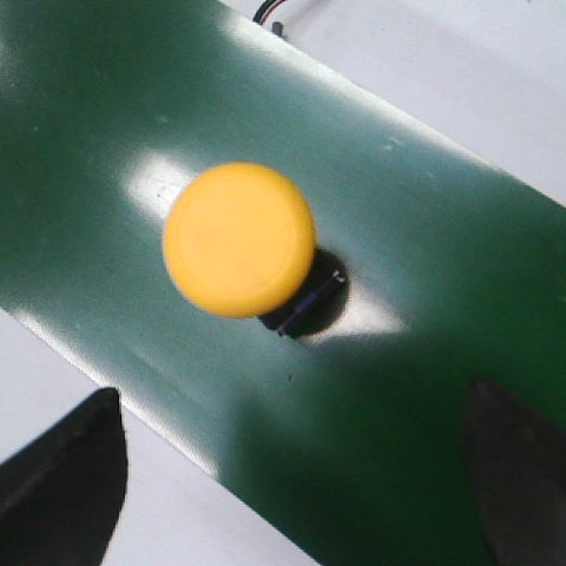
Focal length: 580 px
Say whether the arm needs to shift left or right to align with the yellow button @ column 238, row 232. For alignment with the yellow button @ column 238, row 232, the direction of travel is left.
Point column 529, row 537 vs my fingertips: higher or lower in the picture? Point column 529, row 537 is lower in the picture.
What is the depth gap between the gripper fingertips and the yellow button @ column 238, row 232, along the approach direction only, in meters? The remaining forward travel before the fingers are even with the yellow button @ column 238, row 232 is 0.03 m.
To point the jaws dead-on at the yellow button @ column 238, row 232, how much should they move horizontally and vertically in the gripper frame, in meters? To line the gripper up with the yellow button @ column 238, row 232 in its own frame, it should move 0.02 m left and 0.03 m up.
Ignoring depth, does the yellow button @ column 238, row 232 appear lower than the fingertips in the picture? No.
